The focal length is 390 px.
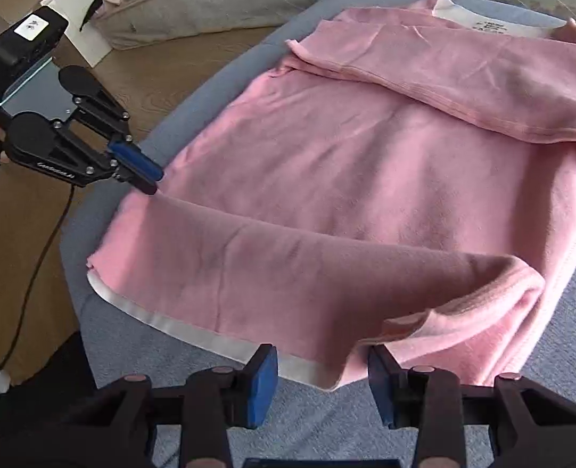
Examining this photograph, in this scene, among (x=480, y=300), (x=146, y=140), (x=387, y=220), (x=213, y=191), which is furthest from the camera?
(x=146, y=140)

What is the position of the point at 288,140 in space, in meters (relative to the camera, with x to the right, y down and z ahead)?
(0.000, -0.075, 0.314)

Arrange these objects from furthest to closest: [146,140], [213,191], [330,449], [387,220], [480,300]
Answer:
1. [146,140]
2. [213,191]
3. [387,220]
4. [330,449]
5. [480,300]

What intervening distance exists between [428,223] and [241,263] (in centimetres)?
11.7

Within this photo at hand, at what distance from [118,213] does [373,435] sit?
0.922ft

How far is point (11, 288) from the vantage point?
0.686 m

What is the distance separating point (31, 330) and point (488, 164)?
68.9 cm

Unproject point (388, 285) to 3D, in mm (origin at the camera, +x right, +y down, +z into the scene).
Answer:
(50, 25, 191)

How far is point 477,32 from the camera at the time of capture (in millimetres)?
287

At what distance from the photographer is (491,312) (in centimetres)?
14.0

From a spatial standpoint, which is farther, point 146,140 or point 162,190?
point 146,140

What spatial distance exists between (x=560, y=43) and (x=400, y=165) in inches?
6.79

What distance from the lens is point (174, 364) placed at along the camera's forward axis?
0.247 m

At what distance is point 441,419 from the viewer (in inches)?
2.59

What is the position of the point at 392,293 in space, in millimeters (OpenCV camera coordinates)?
(51, 29, 188)

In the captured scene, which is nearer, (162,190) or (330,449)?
(330,449)

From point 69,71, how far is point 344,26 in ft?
0.911

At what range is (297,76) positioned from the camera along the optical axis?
0.367 metres

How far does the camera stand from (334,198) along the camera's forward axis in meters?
0.257

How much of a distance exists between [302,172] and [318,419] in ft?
0.558

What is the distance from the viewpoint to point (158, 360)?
255 mm

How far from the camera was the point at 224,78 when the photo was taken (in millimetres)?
459

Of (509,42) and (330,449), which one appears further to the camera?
(509,42)
